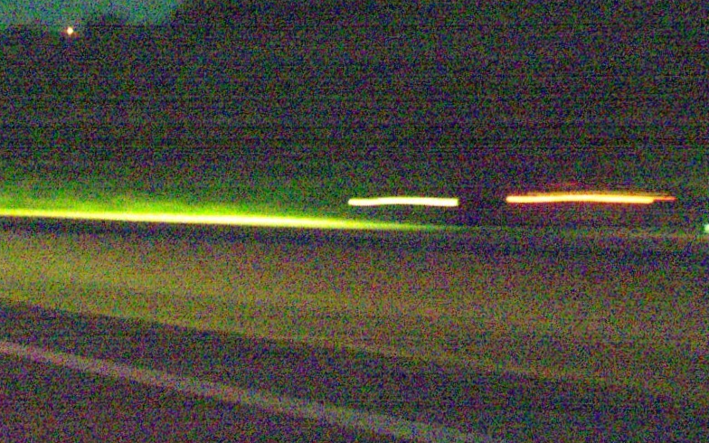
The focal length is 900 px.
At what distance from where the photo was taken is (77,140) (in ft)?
158

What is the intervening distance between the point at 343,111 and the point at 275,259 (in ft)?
92.9

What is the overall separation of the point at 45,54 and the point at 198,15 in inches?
541

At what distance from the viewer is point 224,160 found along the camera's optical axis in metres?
39.9

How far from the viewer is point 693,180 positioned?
710 inches

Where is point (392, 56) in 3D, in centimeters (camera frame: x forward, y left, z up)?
(4137, -168, 736)

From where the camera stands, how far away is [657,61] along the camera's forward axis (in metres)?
33.7

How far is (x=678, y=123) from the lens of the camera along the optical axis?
2849cm

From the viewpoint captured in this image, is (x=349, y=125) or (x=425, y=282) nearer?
(x=425, y=282)

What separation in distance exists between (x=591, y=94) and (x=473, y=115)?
431cm

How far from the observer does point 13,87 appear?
65645 mm

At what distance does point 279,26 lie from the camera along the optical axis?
5416 cm

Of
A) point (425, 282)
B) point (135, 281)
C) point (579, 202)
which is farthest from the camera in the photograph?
point (579, 202)

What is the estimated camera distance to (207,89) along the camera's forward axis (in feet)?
164

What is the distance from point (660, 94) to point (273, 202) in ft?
47.9

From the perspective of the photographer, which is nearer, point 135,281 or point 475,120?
point 135,281

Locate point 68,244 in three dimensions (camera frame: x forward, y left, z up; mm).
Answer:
(10008, 3252, -260)

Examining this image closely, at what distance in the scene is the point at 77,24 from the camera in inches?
2504

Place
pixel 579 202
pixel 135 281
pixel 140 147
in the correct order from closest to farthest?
1. pixel 135 281
2. pixel 579 202
3. pixel 140 147

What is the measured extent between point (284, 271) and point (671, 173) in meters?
11.5

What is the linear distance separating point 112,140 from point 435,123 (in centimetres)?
1894

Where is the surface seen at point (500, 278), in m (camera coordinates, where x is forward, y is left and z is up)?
(6.89, -1.07, -0.41)

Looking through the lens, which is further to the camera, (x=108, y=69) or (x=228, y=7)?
(x=108, y=69)
